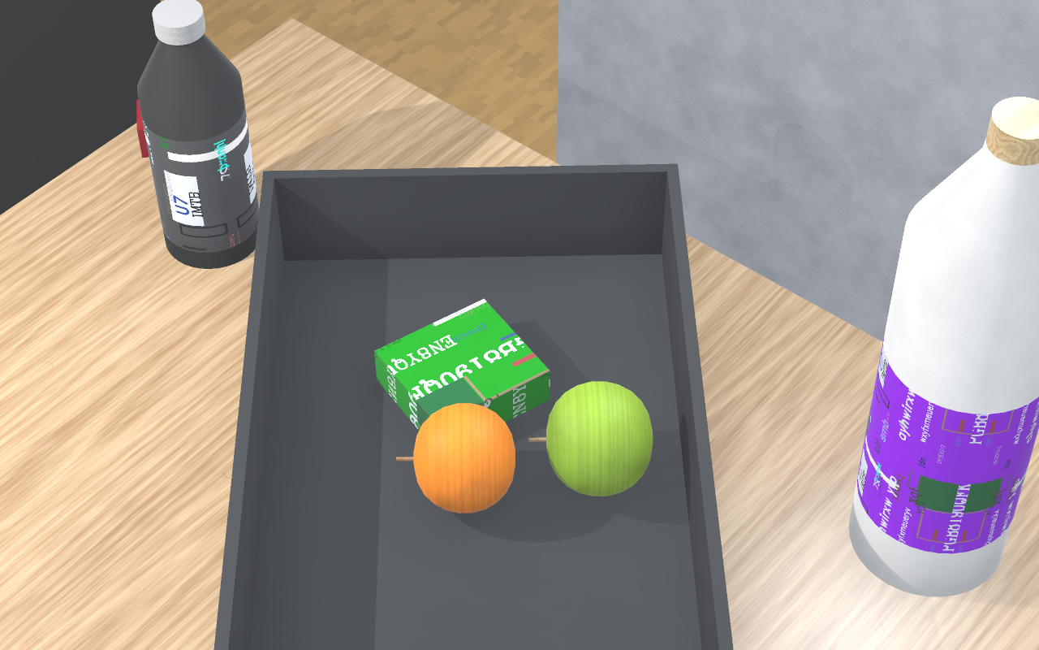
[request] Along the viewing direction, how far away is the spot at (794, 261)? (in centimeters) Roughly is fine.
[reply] In this image, the depth of the spot at (794, 261) is roughly 176cm.
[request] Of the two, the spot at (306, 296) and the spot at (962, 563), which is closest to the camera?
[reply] Comparing the spot at (306, 296) with the spot at (962, 563), the nearer to the camera is the spot at (962, 563).
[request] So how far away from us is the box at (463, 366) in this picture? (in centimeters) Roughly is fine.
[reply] From the viewpoint of this photo, the box at (463, 366) is 117cm away.
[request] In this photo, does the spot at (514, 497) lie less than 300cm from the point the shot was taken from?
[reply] yes
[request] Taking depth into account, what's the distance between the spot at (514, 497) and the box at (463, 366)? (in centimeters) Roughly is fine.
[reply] The vector from the spot at (514, 497) to the box at (463, 366) has a length of 9cm.
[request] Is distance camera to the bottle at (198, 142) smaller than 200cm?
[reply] yes
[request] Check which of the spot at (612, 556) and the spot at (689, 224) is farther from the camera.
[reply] In this photo, of the spot at (612, 556) and the spot at (689, 224), the more distant one is the spot at (689, 224).
